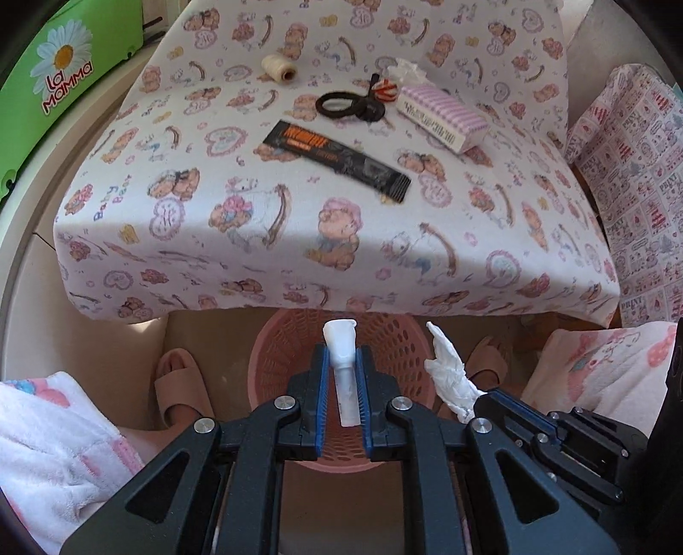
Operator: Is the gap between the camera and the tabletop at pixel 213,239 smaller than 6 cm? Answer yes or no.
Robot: no
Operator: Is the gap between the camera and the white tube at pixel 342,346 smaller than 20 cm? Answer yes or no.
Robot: yes
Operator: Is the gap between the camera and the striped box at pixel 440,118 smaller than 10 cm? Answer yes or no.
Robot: no
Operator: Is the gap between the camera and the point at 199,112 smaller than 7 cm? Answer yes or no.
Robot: no
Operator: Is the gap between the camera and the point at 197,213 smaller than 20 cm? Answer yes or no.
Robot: yes
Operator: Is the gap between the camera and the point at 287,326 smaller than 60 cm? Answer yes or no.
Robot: yes
